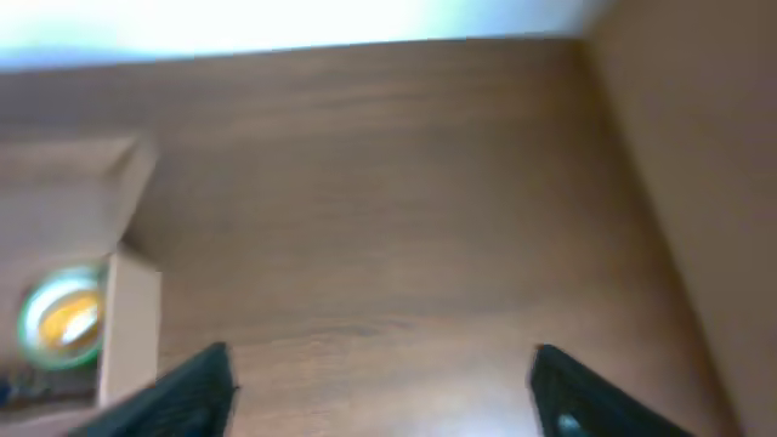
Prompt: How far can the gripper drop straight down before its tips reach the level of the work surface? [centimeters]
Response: 37.6

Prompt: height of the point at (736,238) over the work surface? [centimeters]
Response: 8.7

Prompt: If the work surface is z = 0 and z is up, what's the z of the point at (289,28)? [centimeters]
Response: 3.6

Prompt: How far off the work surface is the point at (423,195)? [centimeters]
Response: 0.0

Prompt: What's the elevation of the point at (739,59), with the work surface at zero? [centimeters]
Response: 18.1

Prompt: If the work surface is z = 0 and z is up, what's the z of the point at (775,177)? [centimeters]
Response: 15.4

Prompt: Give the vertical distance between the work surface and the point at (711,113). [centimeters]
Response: 12.9

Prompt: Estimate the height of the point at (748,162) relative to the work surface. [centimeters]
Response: 13.8

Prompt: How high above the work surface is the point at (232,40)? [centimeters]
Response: 1.9

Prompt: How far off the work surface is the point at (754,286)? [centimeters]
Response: 8.1

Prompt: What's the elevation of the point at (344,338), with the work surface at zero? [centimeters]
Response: 0.0

